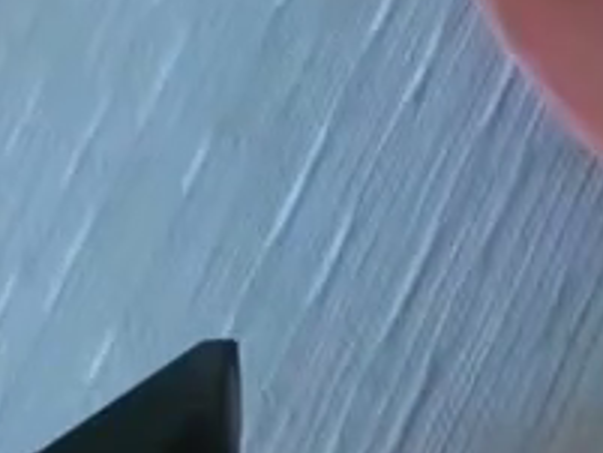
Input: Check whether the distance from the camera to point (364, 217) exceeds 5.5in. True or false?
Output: True
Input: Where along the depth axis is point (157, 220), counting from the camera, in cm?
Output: 25.6cm
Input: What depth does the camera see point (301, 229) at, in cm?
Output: 24.5cm
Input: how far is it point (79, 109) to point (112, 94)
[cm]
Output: 1.0cm
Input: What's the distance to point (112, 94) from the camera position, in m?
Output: 0.267m
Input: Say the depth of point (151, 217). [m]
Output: 0.256m
